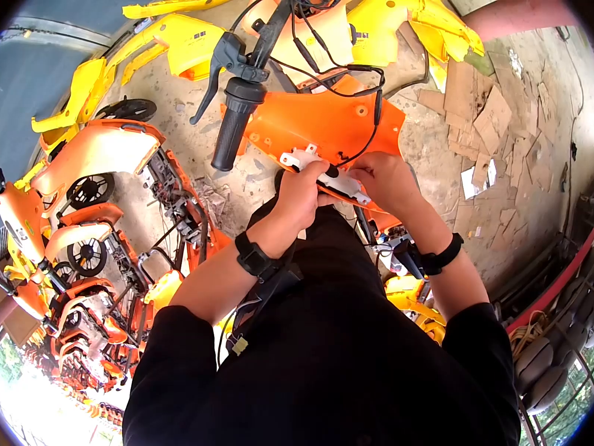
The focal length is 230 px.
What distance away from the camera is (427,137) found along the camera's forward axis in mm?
1131

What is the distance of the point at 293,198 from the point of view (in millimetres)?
306

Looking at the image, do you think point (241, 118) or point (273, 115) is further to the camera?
point (273, 115)

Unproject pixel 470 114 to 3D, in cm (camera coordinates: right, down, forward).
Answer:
(111.3, -69.3, 101.6)

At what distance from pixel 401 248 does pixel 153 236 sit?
1565 mm

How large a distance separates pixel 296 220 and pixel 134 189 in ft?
4.746

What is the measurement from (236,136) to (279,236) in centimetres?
15.0

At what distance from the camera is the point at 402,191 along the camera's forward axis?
0.284 metres

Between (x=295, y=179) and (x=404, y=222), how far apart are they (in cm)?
16.4

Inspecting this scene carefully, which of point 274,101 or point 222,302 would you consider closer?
point 222,302

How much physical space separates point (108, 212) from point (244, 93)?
57.90 inches

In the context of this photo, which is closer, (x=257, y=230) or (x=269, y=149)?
(x=257, y=230)

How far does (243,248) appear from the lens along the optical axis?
11.79 inches

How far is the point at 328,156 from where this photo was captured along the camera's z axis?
40.4 cm

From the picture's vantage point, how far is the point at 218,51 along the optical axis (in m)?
0.226

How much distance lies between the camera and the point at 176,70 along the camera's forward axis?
83.8cm

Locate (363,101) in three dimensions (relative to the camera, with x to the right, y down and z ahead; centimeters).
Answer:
(10.7, -19.5, 31.9)

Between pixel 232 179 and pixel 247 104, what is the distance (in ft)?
3.342

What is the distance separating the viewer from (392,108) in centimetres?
30.1

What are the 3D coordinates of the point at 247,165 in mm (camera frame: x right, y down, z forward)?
(-276, -320, 1222)

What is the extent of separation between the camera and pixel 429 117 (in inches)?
42.95
